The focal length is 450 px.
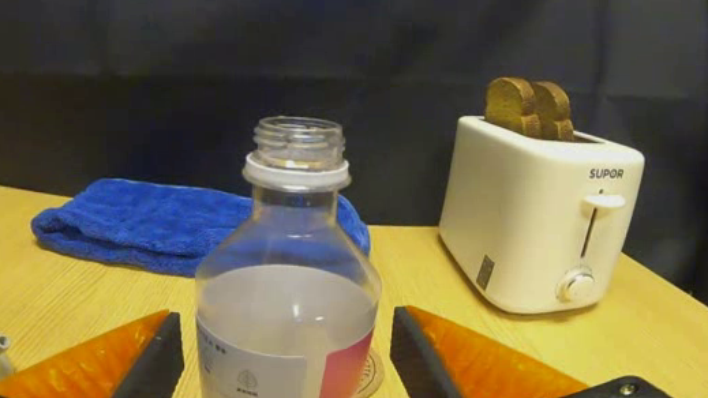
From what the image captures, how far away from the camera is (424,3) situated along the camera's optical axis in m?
0.455

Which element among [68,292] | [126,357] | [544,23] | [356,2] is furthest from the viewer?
[544,23]

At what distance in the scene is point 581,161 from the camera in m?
0.289

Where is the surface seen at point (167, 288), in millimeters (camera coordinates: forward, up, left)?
(327, -89, 150)

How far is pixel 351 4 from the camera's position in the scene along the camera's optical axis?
17.28 inches

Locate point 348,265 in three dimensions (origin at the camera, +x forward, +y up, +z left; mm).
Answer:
(119, -21, 1)

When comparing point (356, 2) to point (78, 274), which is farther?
point (356, 2)

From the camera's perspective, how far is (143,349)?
0.114 m

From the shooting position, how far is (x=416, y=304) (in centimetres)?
36.1

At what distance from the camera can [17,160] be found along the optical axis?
0.439 m

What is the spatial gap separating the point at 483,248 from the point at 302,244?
11.63 inches

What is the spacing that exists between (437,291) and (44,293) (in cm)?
33.6

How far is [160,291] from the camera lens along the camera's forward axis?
320mm

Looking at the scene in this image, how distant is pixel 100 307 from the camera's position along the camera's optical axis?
0.278 metres

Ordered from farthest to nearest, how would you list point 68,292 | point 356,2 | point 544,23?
point 544,23, point 356,2, point 68,292

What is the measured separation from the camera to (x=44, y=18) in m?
0.371

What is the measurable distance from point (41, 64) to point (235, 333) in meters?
0.493

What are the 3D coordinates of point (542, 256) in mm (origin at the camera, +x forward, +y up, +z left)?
(316, -56, -148)

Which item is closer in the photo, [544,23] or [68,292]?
[68,292]

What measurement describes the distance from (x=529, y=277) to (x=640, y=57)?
1.582 feet

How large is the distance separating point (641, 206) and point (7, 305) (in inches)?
32.57

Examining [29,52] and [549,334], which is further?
[29,52]

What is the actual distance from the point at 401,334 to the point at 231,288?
0.065 meters
